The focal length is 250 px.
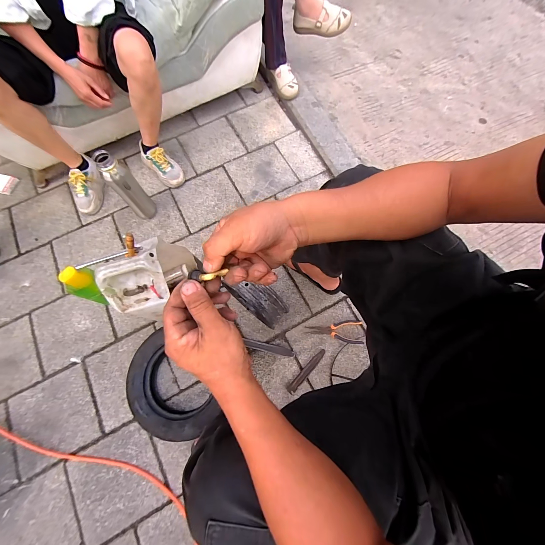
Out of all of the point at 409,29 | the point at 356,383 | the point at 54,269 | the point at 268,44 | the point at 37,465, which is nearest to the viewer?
the point at 356,383

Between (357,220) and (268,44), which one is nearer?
(357,220)

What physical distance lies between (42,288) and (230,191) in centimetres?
77.3

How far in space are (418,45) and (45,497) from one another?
2335mm

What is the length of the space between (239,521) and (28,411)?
0.86m

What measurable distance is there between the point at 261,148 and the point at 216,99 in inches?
11.82

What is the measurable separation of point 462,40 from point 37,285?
2243 mm

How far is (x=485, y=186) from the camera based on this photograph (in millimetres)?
276

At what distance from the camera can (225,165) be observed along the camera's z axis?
3.504 ft

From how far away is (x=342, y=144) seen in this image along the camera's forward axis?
105.6 cm

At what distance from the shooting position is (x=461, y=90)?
3.916 feet

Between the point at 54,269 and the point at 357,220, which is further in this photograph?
the point at 54,269

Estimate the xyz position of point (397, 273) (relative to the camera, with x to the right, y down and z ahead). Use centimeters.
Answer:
(20.3, 0.2, 40.4)

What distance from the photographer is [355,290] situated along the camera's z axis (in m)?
0.50

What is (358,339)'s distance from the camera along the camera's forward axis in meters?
0.83

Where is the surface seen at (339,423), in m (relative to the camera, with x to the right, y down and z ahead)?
(0.108, 0.241, 0.395)

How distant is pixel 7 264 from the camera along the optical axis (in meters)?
0.91

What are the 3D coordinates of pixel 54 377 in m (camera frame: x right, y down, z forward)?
(-0.693, 0.334, 0.788)

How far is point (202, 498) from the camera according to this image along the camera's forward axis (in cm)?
29.0

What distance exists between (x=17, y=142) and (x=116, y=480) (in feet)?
3.60

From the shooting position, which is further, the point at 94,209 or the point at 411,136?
the point at 411,136

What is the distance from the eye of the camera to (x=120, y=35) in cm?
64.4

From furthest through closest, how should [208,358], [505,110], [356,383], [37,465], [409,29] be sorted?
1. [409,29]
2. [505,110]
3. [37,465]
4. [356,383]
5. [208,358]
